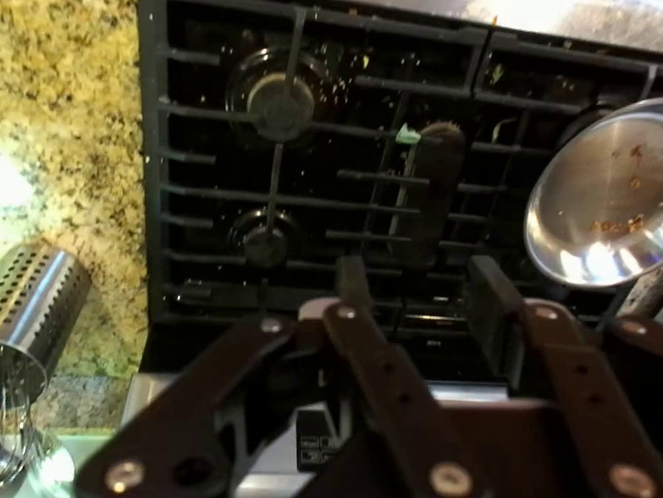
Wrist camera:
When the spot at (619, 458) and the spot at (648, 200) are compared by camera distance, the farther is the spot at (648, 200).
From where the picture was taken, the spot at (566, 84) is about 0.616 meters away.
Along the camera's viewing axis, the spot at (186, 295) is 0.732 meters out.
Measured point to point, the spot at (548, 86) and the stove grates @ (275, 198) are 0.359 meters apart.
From the spot at (153, 393) to the spot at (566, 84) it is 0.645 meters.
The stove grates @ (275, 198) have a depth from the camera of 0.651 meters.
The image puts the spot at (165, 103) at a depth of 0.568 meters.
The depth of the spot at (153, 393) is 0.656 meters.
